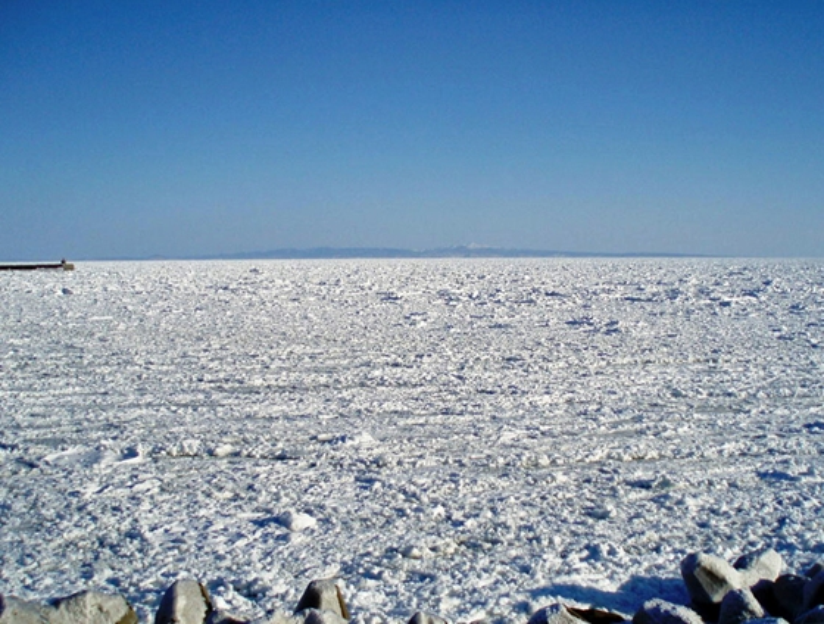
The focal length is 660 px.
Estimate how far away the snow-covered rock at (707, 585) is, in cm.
266.4
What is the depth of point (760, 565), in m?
2.812
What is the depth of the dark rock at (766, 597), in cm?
267.2
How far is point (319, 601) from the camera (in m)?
2.588
